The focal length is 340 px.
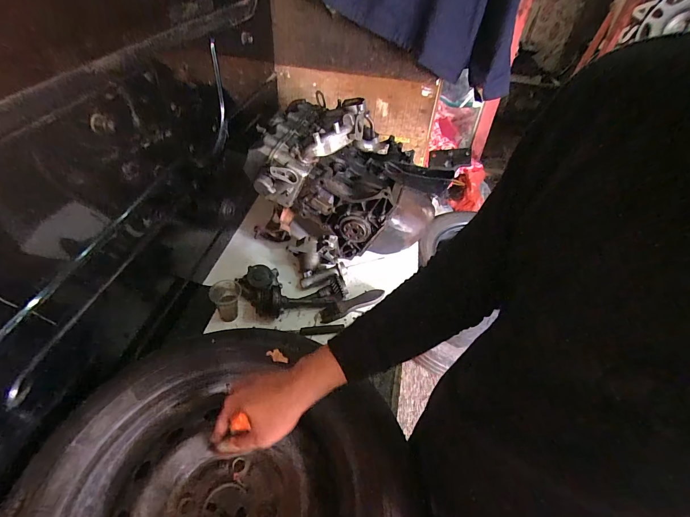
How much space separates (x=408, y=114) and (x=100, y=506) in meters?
1.171

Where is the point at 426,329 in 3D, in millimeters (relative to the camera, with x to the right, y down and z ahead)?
(107, 94, 441)

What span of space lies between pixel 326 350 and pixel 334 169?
582 mm

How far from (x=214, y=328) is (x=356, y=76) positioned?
2.770ft

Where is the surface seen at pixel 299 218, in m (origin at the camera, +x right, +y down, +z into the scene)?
(-0.126, -0.110, 0.935)

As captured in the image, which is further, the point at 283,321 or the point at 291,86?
the point at 291,86

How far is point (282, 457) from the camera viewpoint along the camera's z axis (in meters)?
0.506

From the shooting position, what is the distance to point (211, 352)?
57.0cm

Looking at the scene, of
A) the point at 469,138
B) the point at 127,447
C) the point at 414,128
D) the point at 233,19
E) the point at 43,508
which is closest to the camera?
the point at 43,508

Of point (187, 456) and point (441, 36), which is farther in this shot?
point (441, 36)

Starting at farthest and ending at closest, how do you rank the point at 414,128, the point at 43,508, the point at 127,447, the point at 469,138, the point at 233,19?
1. the point at 469,138
2. the point at 414,128
3. the point at 233,19
4. the point at 127,447
5. the point at 43,508

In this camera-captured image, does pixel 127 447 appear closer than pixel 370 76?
Yes

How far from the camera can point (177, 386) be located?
53.8 centimetres

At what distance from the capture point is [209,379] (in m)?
0.554

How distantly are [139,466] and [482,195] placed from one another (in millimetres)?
2132

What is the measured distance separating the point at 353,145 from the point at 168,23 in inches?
20.11

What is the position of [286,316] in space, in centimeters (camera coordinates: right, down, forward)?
(-14.5, 14.6, 84.2)

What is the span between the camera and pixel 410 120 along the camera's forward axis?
1.116 m

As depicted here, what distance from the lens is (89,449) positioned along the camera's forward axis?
457mm

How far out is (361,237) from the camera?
878 mm

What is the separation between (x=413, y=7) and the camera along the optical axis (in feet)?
2.843

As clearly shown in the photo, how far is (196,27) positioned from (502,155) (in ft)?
7.665

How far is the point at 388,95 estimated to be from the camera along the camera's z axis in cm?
106.1
